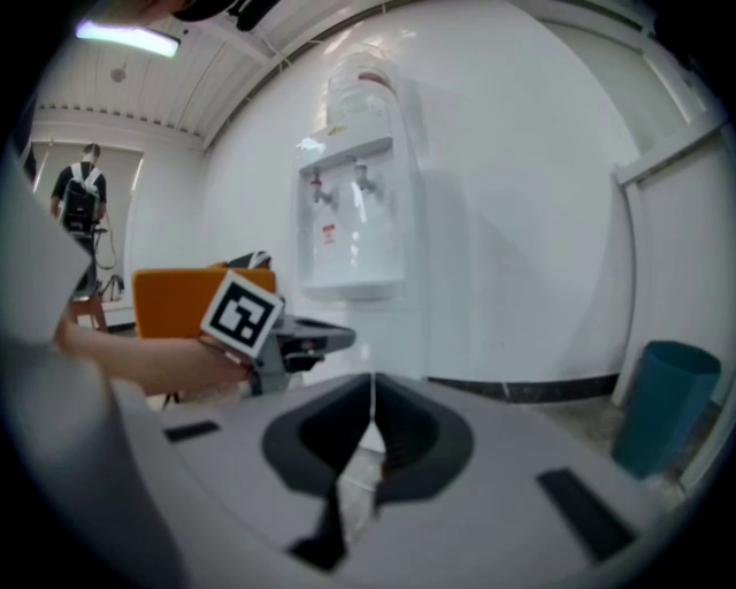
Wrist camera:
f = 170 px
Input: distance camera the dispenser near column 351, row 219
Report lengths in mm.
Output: 358 mm.
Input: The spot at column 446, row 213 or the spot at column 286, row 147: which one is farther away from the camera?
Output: The spot at column 286, row 147.
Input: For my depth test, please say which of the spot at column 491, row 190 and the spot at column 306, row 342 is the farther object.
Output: The spot at column 491, row 190.
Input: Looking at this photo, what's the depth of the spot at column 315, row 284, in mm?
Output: 347 mm.
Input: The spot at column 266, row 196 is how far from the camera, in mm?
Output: 927 mm.
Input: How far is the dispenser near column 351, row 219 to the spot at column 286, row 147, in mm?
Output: 991 mm.
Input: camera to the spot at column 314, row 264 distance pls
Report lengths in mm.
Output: 399 mm.
